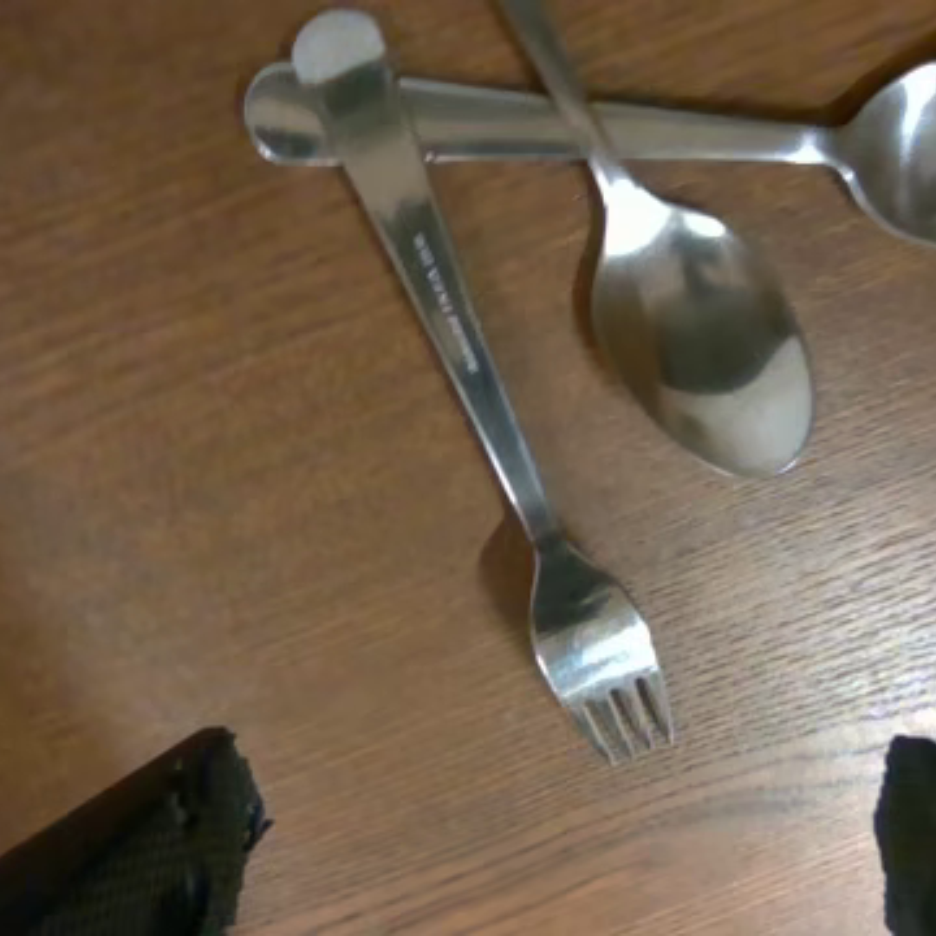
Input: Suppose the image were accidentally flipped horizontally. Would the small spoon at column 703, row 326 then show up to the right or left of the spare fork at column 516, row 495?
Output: Left
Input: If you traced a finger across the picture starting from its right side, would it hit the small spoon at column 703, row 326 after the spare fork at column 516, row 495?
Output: No
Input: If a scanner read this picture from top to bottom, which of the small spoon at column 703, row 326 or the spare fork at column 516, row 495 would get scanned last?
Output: The spare fork
